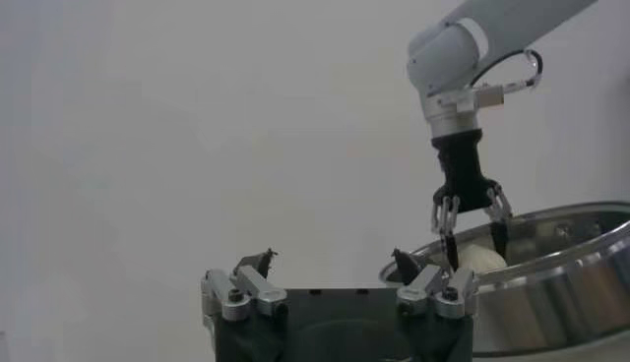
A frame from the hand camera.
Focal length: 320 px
How far from the camera would you say the surface at [51, 283] is?
Answer: Its depth is about 23.4 inches.
Need depth of the surface at [247, 53] from the camera.
Answer: Maybe 26.8 inches.
Estimate depth: the surface at [0, 170].
Answer: It's about 23.2 inches away.
What's the camera's distance to the surface at [312, 67]?
Answer: Its depth is about 27.7 inches.
